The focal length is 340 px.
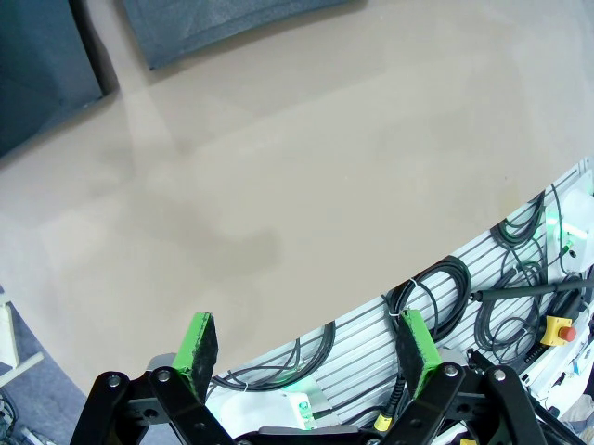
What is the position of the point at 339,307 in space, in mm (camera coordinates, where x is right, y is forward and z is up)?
(46, 360, -89)

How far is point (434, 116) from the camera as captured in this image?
0.325m

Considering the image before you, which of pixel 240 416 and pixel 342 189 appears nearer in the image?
pixel 342 189

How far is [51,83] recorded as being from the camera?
7.07 inches

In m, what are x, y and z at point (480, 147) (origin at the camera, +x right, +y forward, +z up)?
(0.216, 0.348, 0.092)

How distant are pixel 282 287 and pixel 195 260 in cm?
9.2

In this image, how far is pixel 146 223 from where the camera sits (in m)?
0.290

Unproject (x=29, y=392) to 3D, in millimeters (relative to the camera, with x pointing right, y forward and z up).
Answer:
(-1411, 1187, -878)

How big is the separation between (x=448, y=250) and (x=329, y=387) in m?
0.357

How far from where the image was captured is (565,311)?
0.678m

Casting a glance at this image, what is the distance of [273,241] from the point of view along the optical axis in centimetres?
32.2

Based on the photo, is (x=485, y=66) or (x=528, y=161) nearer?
(x=485, y=66)

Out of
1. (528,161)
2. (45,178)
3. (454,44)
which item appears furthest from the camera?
(528,161)

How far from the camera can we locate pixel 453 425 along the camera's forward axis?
0.651 meters

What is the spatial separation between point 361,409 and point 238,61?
0.645 meters

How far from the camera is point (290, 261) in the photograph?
0.332 meters

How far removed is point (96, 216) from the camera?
0.906ft

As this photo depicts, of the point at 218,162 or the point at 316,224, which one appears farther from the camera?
the point at 316,224

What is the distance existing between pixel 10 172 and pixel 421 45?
1.446ft

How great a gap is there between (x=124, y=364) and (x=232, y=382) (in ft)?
0.738

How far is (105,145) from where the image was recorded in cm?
26.2

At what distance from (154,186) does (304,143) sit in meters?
0.143

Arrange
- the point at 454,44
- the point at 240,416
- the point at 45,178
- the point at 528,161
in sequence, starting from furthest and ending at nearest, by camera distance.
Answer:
the point at 240,416, the point at 528,161, the point at 454,44, the point at 45,178
